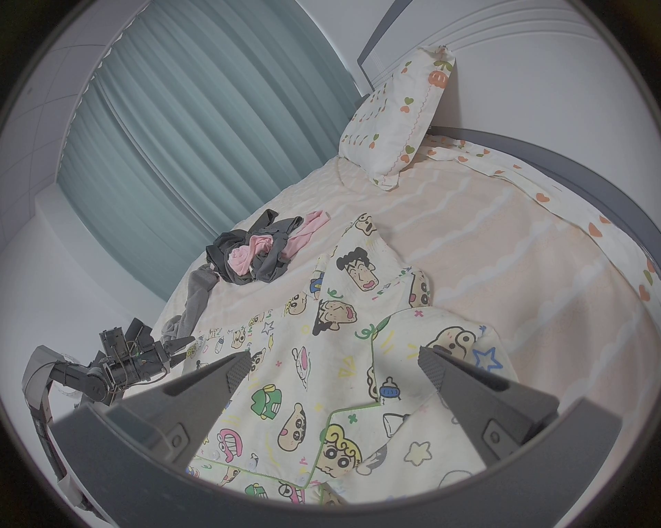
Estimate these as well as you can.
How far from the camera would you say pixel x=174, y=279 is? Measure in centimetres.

177.6 cm

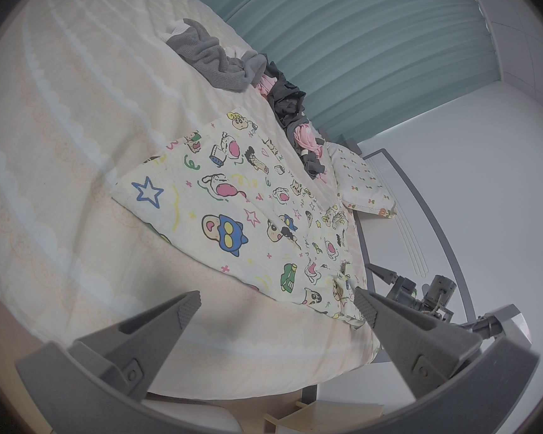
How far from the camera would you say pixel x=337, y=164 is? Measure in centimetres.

96.6 cm

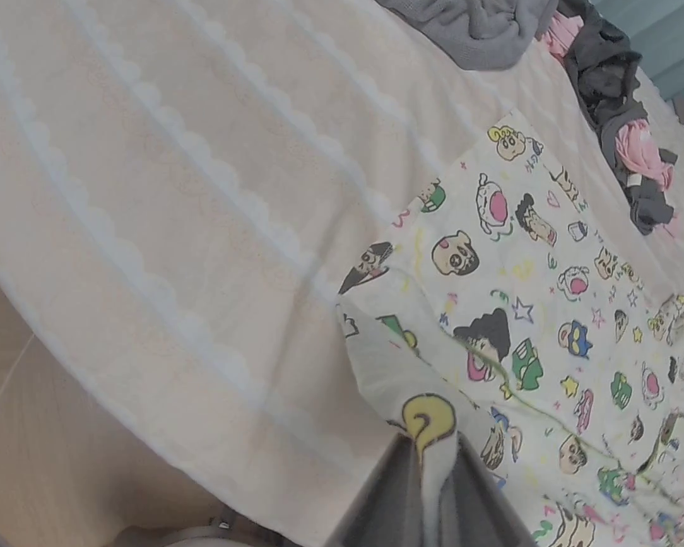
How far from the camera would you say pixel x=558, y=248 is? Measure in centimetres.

29.5 cm

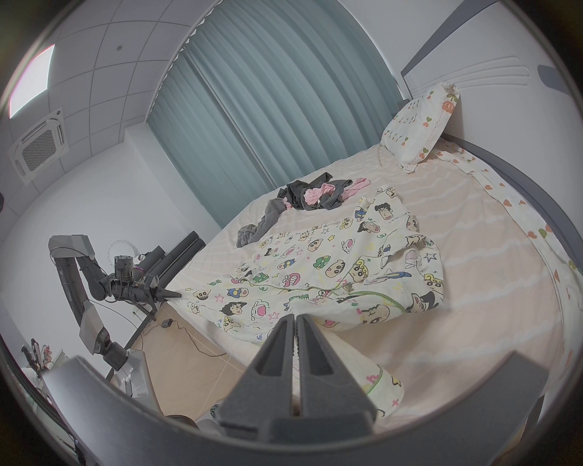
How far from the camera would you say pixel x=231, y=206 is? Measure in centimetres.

246.5 cm

